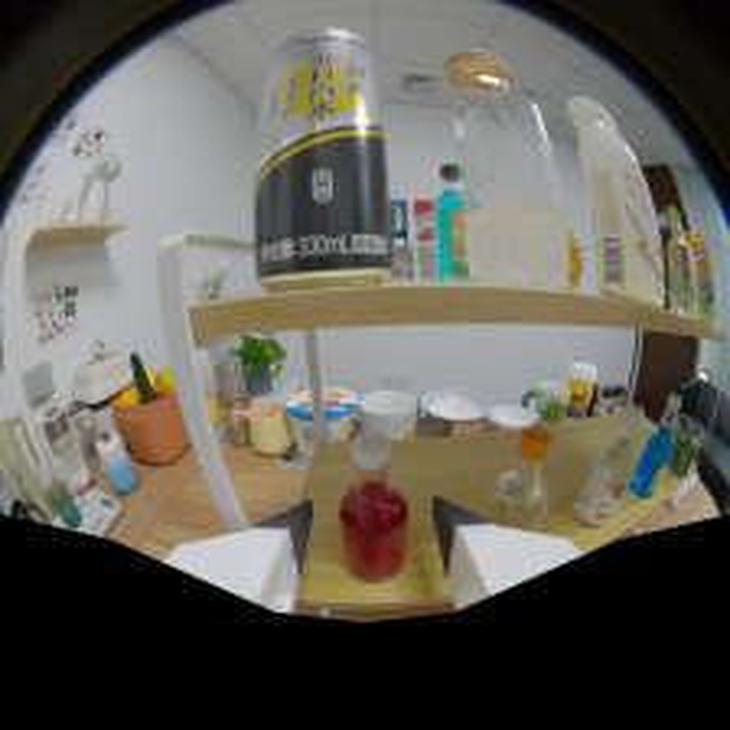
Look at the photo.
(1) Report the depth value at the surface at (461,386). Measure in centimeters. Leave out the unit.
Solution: 203.4
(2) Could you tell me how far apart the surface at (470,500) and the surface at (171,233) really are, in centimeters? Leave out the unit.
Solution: 133.9
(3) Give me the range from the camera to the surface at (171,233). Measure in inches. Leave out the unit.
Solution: 35.4
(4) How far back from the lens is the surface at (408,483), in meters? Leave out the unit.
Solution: 0.237
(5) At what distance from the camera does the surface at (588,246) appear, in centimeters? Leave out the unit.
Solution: 166.5
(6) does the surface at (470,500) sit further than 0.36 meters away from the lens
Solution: No.
